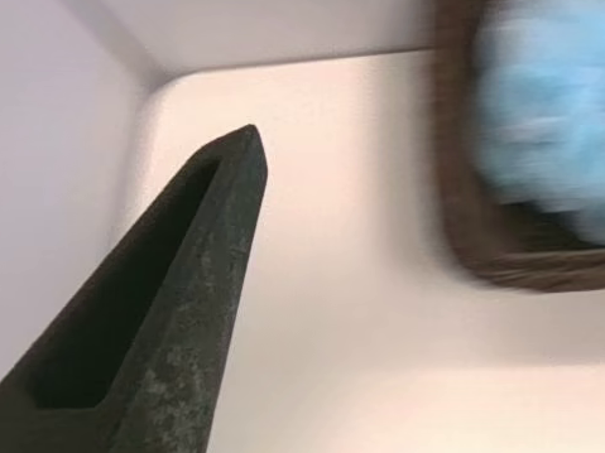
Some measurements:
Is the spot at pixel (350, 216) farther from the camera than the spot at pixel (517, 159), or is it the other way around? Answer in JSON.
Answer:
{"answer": "spot at pixel (350, 216)"}
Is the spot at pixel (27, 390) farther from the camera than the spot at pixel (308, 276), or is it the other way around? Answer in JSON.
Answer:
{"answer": "spot at pixel (308, 276)"}
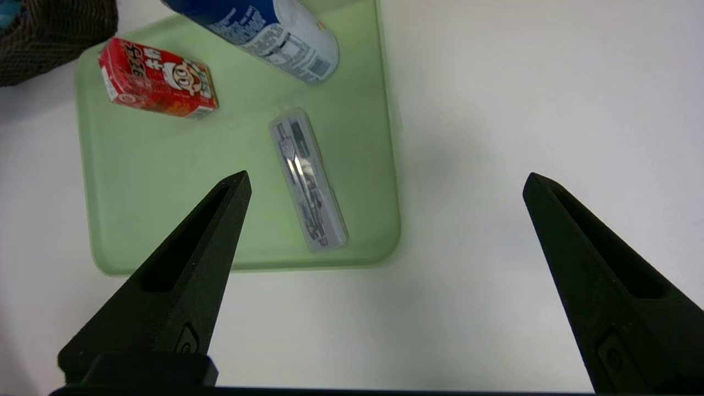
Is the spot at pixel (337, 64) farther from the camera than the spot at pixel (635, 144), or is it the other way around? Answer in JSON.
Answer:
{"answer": "spot at pixel (337, 64)"}
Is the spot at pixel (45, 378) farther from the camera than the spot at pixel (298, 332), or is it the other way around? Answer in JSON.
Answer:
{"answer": "spot at pixel (45, 378)"}
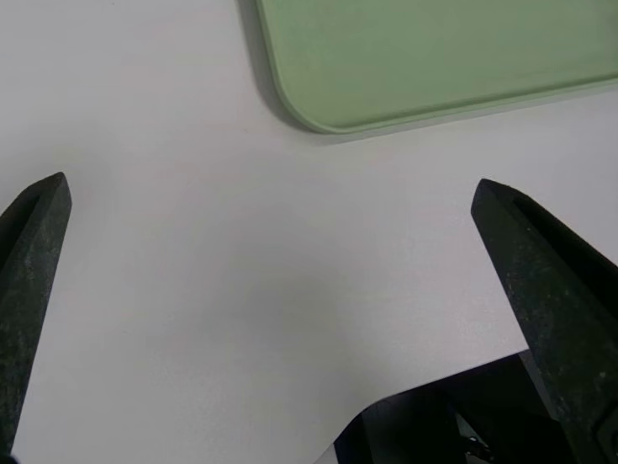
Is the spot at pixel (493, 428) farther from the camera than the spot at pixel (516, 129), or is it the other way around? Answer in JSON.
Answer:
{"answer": "spot at pixel (493, 428)"}
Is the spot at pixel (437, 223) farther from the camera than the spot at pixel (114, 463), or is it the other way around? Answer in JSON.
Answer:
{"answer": "spot at pixel (437, 223)"}
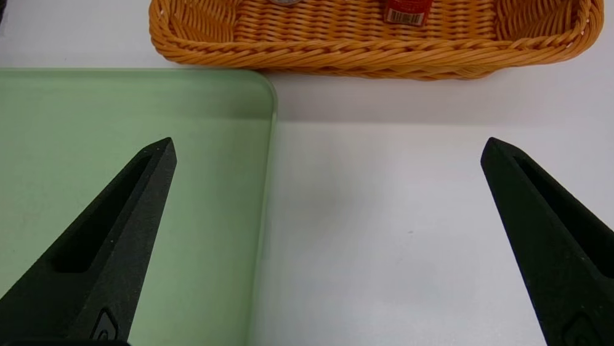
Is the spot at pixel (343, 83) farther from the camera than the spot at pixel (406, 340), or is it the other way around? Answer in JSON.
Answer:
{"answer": "spot at pixel (343, 83)"}
